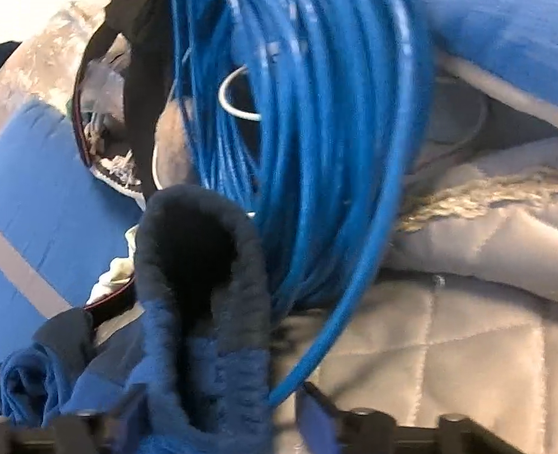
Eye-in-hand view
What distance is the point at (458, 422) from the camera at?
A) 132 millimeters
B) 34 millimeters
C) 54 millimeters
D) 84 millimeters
D
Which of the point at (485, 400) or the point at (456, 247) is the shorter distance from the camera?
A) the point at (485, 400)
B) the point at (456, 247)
A
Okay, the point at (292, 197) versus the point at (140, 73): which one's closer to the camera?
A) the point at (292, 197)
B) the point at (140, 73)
A
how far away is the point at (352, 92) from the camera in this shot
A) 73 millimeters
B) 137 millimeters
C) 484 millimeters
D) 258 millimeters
B
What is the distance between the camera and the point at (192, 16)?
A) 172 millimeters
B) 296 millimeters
B
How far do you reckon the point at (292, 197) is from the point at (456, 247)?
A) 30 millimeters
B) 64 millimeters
B
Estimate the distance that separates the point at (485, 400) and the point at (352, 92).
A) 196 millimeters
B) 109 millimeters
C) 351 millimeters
B
